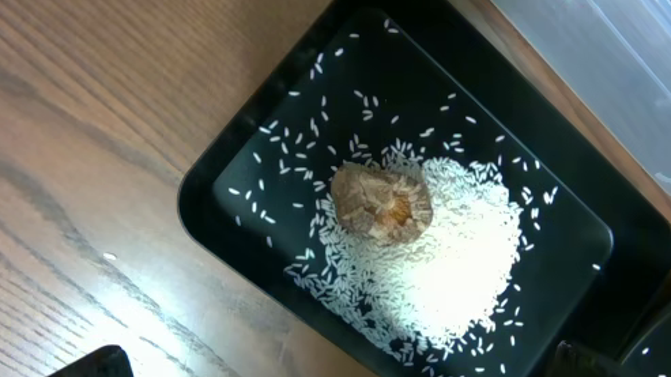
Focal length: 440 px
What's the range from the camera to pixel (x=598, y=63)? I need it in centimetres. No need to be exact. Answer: 27
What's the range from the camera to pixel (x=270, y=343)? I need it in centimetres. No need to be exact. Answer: 27
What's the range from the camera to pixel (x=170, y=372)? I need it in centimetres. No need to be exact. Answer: 26
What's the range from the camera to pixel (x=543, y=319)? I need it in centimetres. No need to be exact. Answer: 31
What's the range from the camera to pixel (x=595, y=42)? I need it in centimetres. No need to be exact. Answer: 26
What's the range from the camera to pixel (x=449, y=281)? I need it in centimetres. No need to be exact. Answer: 29
